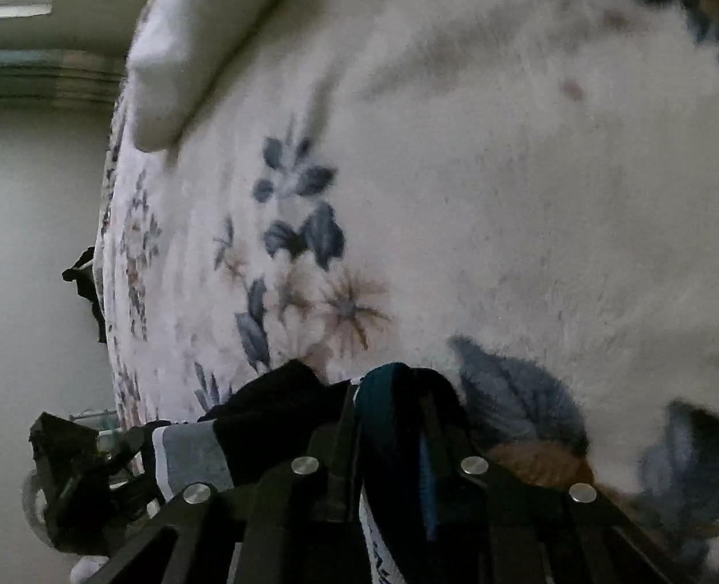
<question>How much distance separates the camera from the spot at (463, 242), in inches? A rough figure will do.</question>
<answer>5 inches.</answer>
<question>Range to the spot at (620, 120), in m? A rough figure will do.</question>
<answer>0.08 metres.</answer>
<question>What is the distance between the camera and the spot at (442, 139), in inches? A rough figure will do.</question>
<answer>5 inches.</answer>
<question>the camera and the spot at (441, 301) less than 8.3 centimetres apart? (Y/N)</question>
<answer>N.</answer>
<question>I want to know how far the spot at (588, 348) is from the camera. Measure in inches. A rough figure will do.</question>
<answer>4 inches.</answer>
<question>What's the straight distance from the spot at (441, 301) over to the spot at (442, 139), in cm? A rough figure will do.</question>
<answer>6 centimetres.</answer>
